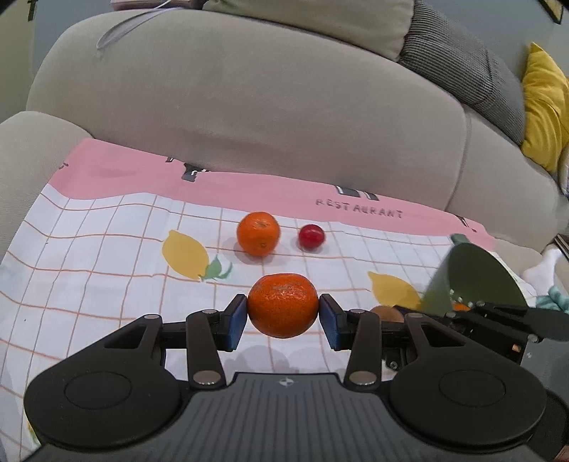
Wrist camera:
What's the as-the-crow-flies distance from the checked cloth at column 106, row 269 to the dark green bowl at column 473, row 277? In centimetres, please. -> 45.0 cm
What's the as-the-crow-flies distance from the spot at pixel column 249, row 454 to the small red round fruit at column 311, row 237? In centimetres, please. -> 27.7 cm
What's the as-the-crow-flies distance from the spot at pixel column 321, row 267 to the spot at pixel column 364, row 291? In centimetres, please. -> 5.6 cm
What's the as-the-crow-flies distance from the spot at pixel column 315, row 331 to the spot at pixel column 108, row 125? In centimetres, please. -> 46.1 cm
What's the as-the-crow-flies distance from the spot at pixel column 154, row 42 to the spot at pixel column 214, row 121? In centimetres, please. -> 19.2 cm
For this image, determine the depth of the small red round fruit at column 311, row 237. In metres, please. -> 0.308 m
